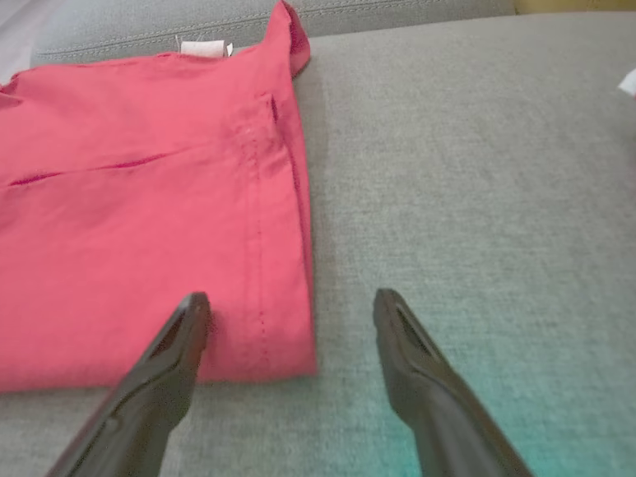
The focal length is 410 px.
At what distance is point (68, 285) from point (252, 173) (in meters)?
0.073

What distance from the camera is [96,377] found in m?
0.105

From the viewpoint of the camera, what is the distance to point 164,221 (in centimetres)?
13.9

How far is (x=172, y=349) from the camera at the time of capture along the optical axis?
0.272 ft

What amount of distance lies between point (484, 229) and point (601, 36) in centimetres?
18.6

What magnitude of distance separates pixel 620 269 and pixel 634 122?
8.4 centimetres

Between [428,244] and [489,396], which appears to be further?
[428,244]

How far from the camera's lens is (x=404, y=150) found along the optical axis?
0.169 m

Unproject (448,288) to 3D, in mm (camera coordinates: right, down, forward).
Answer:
(39, 15, 124)

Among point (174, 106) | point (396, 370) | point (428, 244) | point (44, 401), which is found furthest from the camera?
point (174, 106)

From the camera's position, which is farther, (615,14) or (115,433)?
(615,14)

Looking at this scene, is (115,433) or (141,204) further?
(141,204)

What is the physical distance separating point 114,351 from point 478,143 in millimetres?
153

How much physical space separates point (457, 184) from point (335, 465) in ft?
0.348

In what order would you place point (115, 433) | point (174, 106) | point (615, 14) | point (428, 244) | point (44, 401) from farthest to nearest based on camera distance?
point (615, 14) > point (174, 106) > point (428, 244) > point (44, 401) > point (115, 433)

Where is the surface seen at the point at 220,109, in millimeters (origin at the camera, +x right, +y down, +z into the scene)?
(-45, -59, 188)

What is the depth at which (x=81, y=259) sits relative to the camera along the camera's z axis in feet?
0.429

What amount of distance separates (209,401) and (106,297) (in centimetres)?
4.8

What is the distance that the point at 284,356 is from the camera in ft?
0.337

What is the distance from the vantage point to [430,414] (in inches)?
2.87

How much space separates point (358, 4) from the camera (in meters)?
0.413

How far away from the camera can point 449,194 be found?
0.151 meters

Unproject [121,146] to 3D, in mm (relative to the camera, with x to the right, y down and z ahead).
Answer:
(-85, -40, 172)
